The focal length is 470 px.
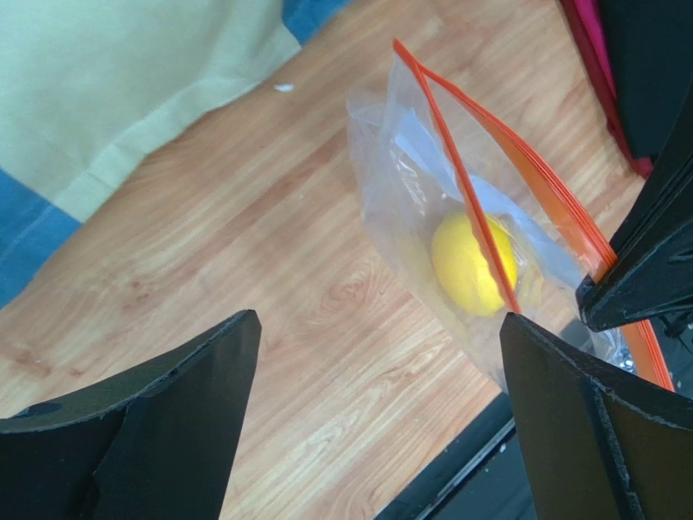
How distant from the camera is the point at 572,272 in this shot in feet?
0.552

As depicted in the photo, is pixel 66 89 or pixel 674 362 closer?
pixel 66 89

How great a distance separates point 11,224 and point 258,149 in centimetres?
17.5

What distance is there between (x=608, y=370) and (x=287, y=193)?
0.325 meters

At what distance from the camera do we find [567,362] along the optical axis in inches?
3.83

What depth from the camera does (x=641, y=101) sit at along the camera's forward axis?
1.338 feet

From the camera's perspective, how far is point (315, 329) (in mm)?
396

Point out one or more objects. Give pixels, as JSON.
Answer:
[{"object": "lemon", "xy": [473, 263]}]

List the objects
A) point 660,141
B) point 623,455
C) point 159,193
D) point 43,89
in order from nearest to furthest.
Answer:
point 623,455, point 43,89, point 159,193, point 660,141

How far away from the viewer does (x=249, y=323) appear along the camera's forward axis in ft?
0.463

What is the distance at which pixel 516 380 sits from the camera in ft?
0.422

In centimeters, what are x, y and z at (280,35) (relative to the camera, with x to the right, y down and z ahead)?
(-4.4, -15.3, 32.4)

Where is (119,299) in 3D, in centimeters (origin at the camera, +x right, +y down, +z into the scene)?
(-17.4, 3.0, 37.3)

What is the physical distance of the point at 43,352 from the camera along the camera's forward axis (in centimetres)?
36.5

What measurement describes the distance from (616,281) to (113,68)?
0.924 feet

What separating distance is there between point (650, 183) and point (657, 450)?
0.390 ft

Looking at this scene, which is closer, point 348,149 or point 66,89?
point 66,89

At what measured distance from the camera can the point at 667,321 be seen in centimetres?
44.0
